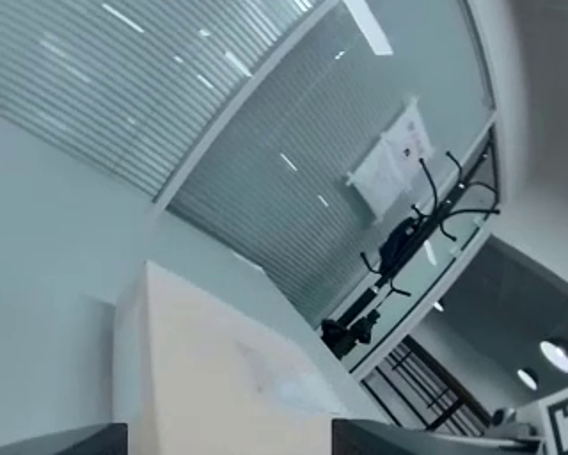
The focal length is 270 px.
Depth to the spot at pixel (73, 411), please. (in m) around 0.116m
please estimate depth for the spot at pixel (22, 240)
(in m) around 0.212m
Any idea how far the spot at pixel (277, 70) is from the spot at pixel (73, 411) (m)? around 0.952m
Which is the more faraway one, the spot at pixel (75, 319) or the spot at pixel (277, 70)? the spot at pixel (277, 70)
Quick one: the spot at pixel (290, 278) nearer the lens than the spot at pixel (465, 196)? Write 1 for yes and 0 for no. 1
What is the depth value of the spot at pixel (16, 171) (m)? around 0.314m
